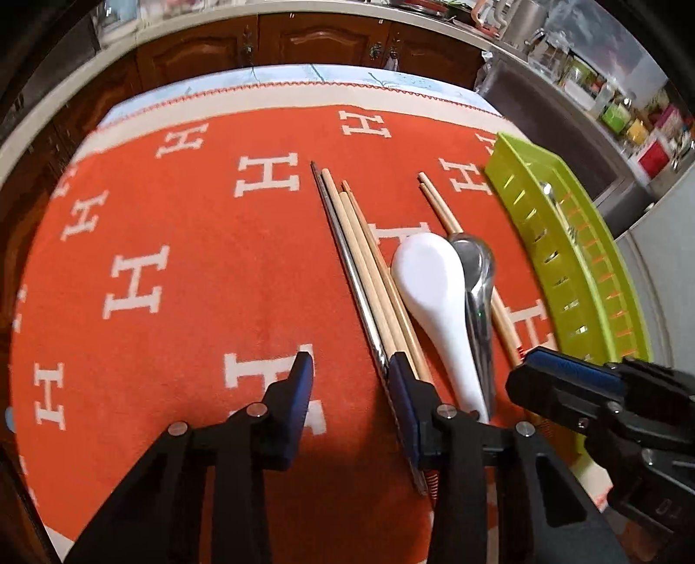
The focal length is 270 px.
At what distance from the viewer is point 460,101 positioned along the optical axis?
31.8 cm

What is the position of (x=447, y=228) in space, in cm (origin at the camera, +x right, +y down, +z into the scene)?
(7.2, -4.7, 17.8)

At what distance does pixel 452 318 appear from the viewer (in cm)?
12.6

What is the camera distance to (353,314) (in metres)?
0.143

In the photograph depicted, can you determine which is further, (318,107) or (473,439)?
(318,107)

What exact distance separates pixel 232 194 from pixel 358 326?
0.124 meters

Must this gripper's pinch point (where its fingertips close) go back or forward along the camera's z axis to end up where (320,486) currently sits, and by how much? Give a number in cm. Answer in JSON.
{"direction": "back", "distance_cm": 2.6}

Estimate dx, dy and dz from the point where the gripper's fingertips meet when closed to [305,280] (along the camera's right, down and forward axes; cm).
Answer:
(-2.2, -4.2, 1.6)

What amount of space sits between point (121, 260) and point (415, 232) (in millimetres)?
203

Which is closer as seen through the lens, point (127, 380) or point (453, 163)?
point (127, 380)

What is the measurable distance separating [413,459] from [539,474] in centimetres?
4.0

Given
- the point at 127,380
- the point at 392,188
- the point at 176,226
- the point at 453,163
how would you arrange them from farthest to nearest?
the point at 453,163
the point at 392,188
the point at 176,226
the point at 127,380

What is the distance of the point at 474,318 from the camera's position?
5.06 inches

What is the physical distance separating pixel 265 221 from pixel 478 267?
0.430ft

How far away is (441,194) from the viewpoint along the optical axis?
0.195 meters

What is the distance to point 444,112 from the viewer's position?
273 millimetres

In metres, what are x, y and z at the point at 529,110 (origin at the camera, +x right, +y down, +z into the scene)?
(0.535, -0.537, 0.500)

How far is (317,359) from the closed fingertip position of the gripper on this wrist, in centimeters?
1.4

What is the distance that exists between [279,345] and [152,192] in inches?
6.25

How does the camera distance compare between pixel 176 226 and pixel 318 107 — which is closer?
pixel 176 226

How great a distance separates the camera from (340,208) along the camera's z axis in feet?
0.546

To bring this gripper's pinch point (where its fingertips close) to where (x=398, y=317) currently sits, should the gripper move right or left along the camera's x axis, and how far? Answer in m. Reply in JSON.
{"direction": "right", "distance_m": 0.029}

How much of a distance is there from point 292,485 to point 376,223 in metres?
0.162

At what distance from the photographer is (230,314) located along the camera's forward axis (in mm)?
132

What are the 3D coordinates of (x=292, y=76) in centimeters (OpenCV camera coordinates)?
(-7.3, -29.7, 26.9)

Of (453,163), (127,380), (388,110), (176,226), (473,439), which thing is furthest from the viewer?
(388,110)

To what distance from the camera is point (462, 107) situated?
298 millimetres
